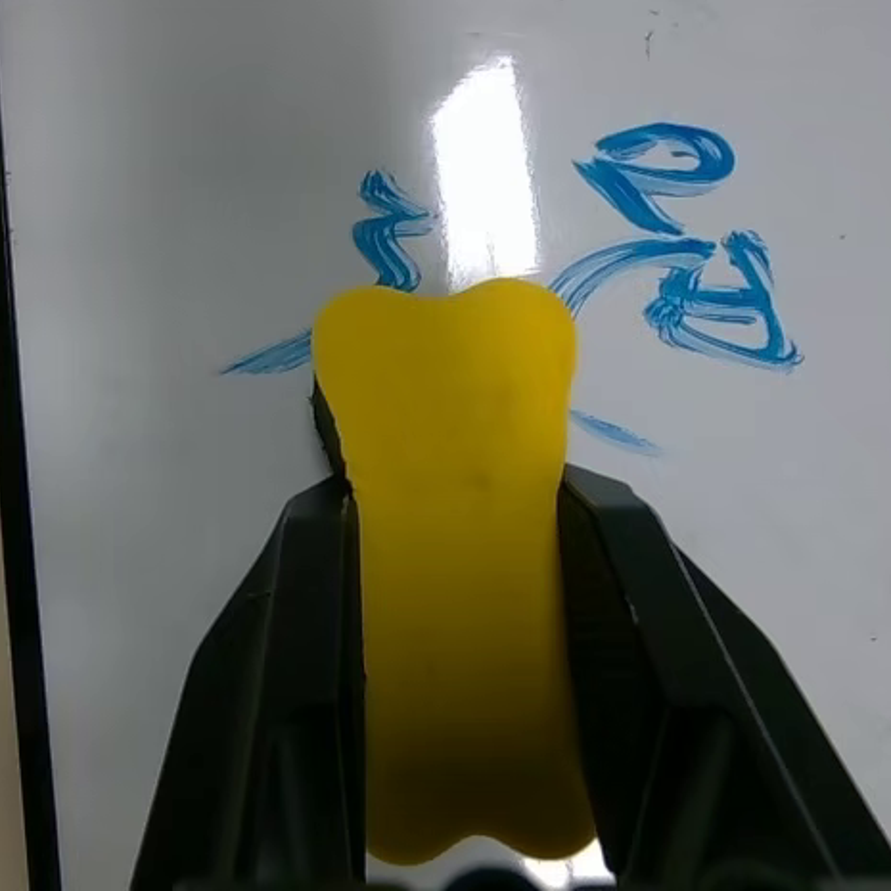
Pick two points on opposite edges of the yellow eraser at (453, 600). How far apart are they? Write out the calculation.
Real size ≈ 6.0 cm
Opposite edges: (442, 297), (463, 837)
Size in the image = sqrt((463 - 442)^2 + (837 - 297)^2) = 540 px
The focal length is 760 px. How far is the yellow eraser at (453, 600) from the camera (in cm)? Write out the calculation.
Depth = focal length * real size / size in the image = 760 * 6.0 / 540 = 8.4 cm
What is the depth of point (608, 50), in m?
0.12
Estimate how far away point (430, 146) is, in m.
0.12
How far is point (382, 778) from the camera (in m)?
0.08
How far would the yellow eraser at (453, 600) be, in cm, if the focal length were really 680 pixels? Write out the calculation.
Depth = focal length * real size / size in the image = 680 * 6.0 / 540 = 7.6 cm
